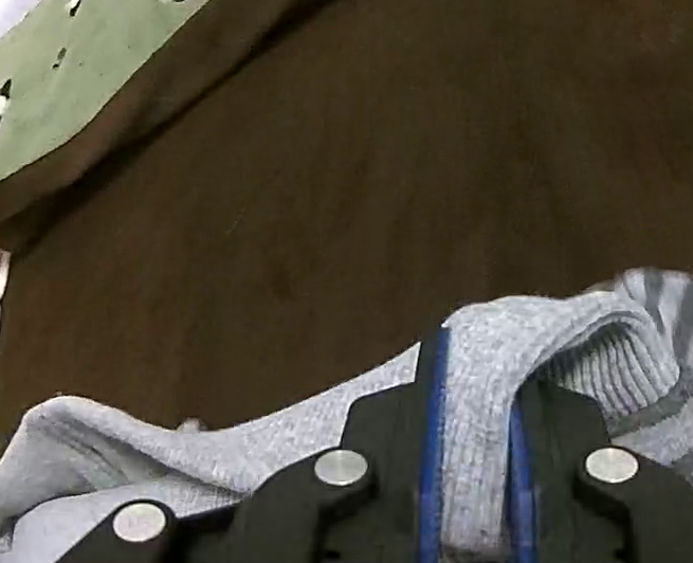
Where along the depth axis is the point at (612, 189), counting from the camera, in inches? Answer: About 11.8 in
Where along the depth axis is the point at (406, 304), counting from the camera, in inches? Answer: About 14.7 in
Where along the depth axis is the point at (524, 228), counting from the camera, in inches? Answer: About 13.1 in
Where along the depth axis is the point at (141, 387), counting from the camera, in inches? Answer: About 21.3 in
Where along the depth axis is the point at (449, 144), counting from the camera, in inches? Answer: About 15.6 in
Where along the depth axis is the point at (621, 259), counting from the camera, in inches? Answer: About 11.2 in
